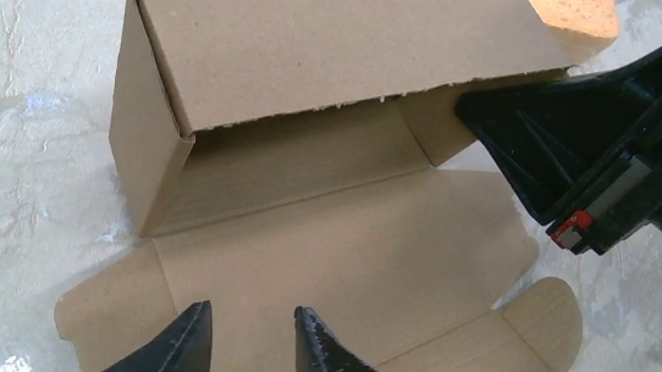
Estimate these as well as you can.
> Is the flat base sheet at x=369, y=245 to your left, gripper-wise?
No
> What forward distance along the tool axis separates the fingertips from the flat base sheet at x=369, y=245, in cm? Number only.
9
